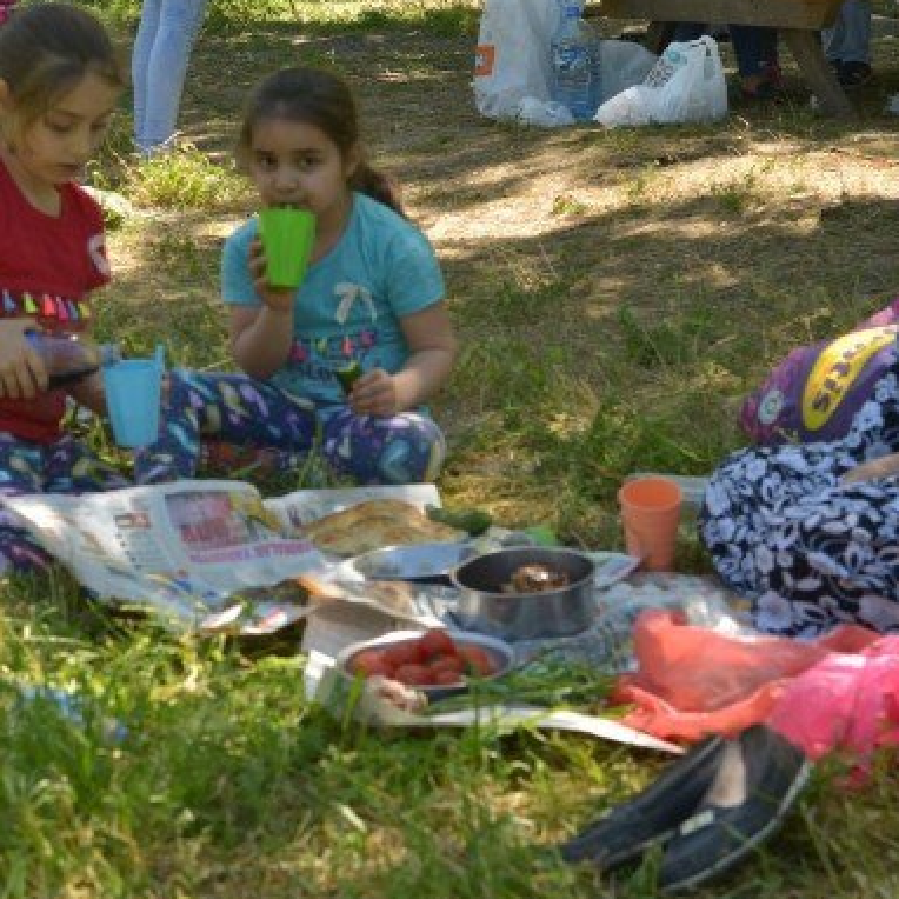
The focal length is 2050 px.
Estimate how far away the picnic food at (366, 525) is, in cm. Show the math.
Edge pixels: (309, 539), (427, 512)
Physical size: about 22.1 cm
Size in pixels = sqrt((427 - 309)^2 + (539 - 512)^2) = 121 px
Depth = focal length * physical size / size in pixels = 2050 * 22.1 / 121 = 374.4 cm
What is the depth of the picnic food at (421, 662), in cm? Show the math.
Edge pixels: (346, 660), (501, 660)
Physical size: about 23.3 cm
Size in pixels = 501 - 346 = 155 px
Depth = focal length * physical size / size in pixels = 2050 * 23.3 / 155 = 308.2 cm
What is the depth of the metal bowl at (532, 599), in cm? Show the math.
Edge pixels: (451, 582), (596, 582)
Physical size: about 22.9 cm
Size in pixels = 596 - 451 = 145 px
Depth = focal length * physical size / size in pixels = 2050 * 22.9 / 145 = 323.8 cm
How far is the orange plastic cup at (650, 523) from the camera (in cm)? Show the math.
Edge pixels: (650, 475), (650, 571)
Physical size: about 16.9 cm
Size in pixels = 571 - 475 = 96 px
Depth = focal length * physical size / size in pixels = 2050 * 16.9 / 96 = 360.9 cm
